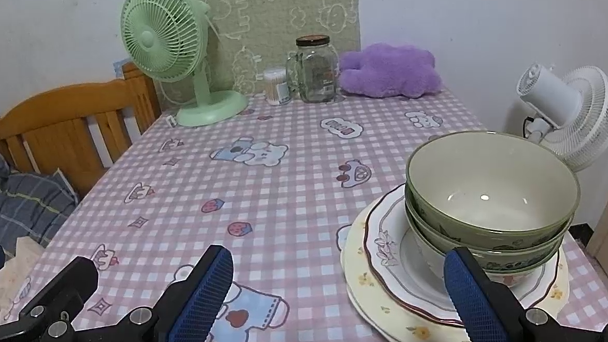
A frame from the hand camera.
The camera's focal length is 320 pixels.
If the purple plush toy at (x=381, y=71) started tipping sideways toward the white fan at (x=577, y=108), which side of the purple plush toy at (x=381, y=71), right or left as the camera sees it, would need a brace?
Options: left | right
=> right
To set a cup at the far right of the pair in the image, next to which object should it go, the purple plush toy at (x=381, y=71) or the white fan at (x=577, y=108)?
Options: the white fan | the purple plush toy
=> the white fan
